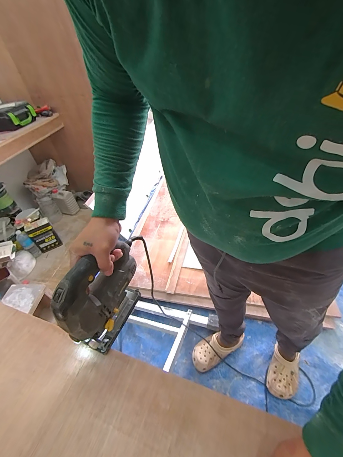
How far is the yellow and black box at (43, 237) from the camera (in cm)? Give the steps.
Edge pixels: (33, 221), (51, 250)
Actual size ≈ 27.0 cm
Apparent size = sqrt((51 - 33)^2 + (250 - 221)^2) = 34 px
Focal length ≈ 210 px
Distance from the camera = focal length * actual size / apparent size = 210 * 27.0 / 34 = 166.8 cm
